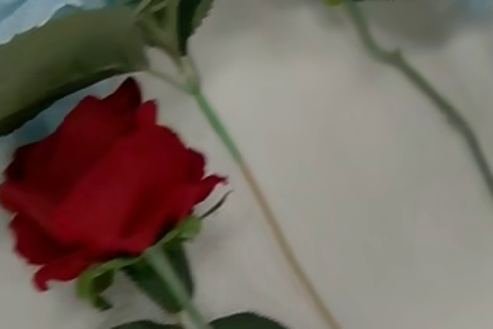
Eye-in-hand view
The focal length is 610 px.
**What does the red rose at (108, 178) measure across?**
around 5.6 cm

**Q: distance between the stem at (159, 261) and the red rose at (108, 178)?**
around 5.6 cm

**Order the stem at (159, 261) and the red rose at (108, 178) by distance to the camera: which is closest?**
the red rose

